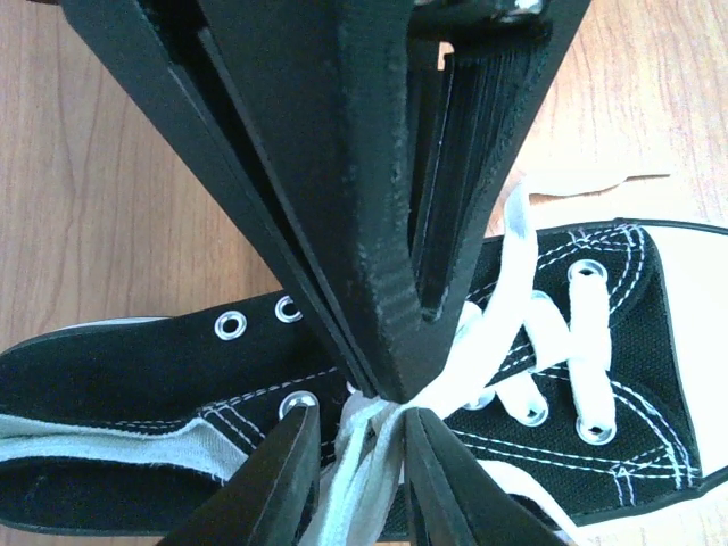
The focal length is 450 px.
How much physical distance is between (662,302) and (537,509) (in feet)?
0.204

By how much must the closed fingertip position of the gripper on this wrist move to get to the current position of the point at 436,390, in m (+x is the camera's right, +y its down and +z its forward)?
(0.016, -0.009, 0.003)

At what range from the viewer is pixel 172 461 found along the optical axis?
112 mm

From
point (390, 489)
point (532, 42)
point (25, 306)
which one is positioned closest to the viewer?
point (532, 42)

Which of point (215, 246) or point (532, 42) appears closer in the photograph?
point (532, 42)

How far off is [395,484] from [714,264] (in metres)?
0.103

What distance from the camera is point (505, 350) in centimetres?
10.9

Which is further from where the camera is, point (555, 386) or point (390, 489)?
point (555, 386)

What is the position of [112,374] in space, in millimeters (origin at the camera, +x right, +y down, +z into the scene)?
(-70, 28, 125)

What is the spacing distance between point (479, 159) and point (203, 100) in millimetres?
42

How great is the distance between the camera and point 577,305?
0.112 m

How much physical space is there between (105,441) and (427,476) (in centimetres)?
9.0

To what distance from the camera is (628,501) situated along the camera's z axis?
11.6 centimetres

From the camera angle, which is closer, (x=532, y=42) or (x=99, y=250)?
(x=532, y=42)

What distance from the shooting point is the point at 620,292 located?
114 mm

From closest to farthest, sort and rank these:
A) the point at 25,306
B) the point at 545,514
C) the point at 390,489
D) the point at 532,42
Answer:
the point at 532,42 → the point at 390,489 → the point at 545,514 → the point at 25,306

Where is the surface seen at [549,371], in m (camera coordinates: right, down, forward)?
(0.051, 0.025, 0.118)

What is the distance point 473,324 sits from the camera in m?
0.108

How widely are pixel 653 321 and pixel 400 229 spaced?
9.4cm

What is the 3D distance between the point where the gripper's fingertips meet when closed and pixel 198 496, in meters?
0.052

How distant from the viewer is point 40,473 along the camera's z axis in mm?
117

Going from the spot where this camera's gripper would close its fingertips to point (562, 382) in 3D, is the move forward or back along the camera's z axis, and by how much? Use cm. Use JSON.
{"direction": "forward", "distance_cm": 2.3}

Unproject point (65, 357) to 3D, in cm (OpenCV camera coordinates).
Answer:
(-8.5, 2.4, 12.8)

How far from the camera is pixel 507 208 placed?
13.0cm

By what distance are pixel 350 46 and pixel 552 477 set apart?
121mm

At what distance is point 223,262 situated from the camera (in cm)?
16.8

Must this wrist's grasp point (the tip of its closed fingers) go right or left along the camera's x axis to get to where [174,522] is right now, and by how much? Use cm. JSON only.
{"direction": "left", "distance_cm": 5.0}
